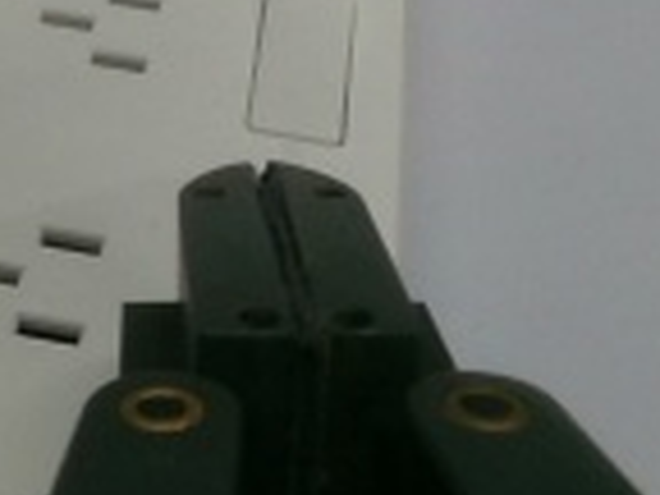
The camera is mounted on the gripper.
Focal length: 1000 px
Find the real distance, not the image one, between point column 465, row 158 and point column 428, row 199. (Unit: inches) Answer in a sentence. The straight-line distance between point column 465, row 158 and point column 428, row 199 is 0.5 inches.
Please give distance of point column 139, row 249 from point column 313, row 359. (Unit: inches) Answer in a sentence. The real-world distance between point column 139, row 249 and point column 313, row 359 is approximately 2.0 inches.
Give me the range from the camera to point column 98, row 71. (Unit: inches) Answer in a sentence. The distance from the camera to point column 98, row 71 is 5.5 inches.
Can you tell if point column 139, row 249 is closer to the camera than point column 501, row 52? Yep
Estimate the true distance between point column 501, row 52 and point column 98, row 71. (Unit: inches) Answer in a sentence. Between point column 501, row 52 and point column 98, row 71, the distance is 3.3 inches.
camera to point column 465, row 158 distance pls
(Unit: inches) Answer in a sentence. The distance between the lens and point column 465, row 158 is 7.0 inches.
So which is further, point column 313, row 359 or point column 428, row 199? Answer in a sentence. For point column 313, row 359 versus point column 428, row 199, the deeper object is point column 428, row 199.
